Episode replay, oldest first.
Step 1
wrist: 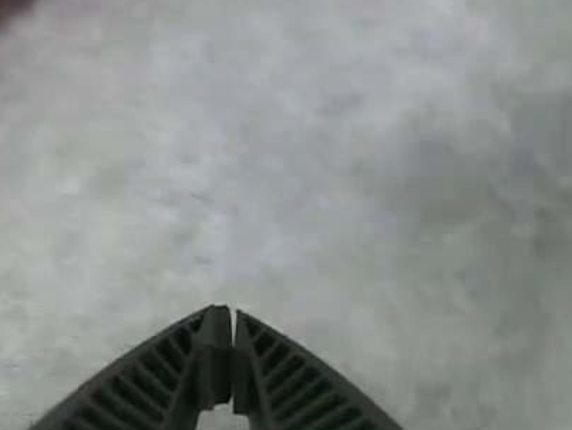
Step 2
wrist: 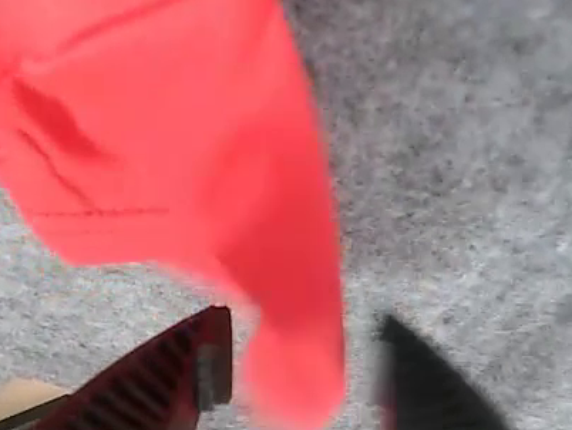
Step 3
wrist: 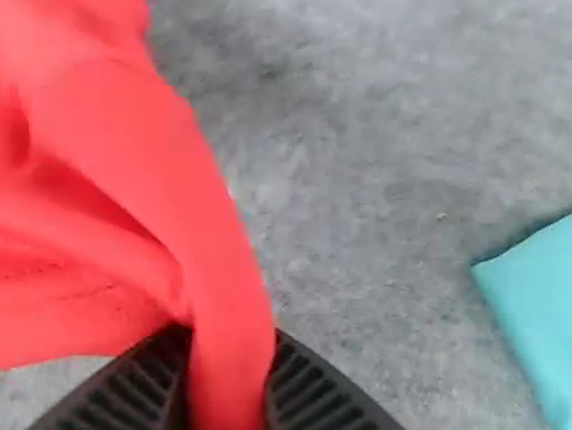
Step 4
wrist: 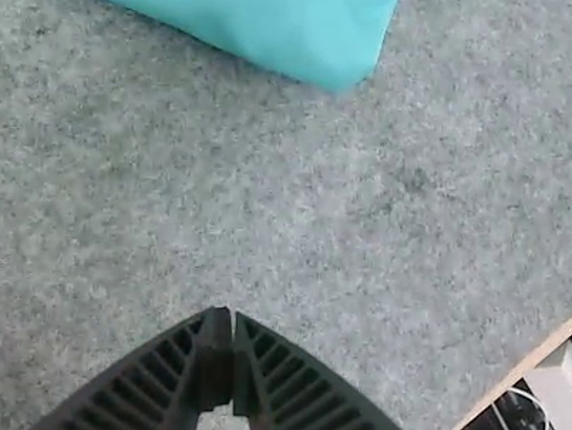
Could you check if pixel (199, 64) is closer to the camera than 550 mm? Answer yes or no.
yes
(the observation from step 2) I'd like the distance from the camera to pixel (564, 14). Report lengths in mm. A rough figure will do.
120 mm
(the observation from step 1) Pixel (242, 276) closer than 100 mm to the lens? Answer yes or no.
no
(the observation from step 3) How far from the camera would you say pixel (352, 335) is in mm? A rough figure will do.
313 mm
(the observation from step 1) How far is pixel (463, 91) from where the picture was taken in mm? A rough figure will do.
232 mm
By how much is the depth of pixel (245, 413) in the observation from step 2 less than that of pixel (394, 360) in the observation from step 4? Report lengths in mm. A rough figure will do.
64 mm
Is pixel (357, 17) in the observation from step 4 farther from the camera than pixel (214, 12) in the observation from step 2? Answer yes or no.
yes
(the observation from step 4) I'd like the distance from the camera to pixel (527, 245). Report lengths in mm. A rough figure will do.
318 mm
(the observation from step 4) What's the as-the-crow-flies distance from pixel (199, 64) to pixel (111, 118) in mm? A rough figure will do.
45 mm
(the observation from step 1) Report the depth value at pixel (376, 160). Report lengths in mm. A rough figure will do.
232 mm
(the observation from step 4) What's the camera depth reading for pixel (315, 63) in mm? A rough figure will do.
260 mm
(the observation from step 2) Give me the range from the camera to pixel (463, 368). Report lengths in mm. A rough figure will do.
192 mm
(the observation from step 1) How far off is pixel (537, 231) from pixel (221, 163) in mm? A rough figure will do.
119 mm
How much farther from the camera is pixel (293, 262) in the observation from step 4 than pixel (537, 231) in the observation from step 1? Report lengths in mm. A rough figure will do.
41 mm
